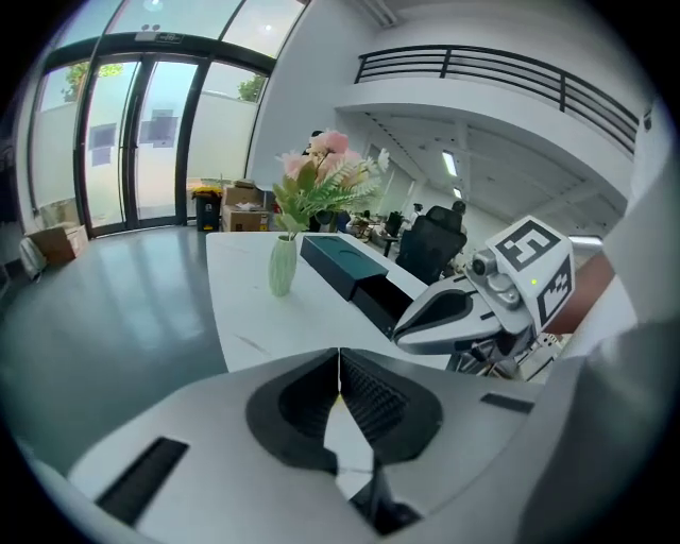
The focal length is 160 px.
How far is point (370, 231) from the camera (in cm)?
461.5
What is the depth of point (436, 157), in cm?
318.3
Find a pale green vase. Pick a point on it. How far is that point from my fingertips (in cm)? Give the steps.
Where the fingertips would meet: at (349, 343), depth ≈ 11.0 cm
Pale green vase: at (282, 266), depth ≈ 29.2 cm
Ahead = object depth - fingertip depth = 29.2 - 11.0 = 18.2 cm
Right of the fingertips ≈ -11.4 cm
Down from the fingertips ≈ -5.9 cm
Distance = √(ahead² + right² + down²) = √(18.2² + (-11.4)² + (-5.9)²) = 22.3 cm
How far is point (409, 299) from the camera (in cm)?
40.3
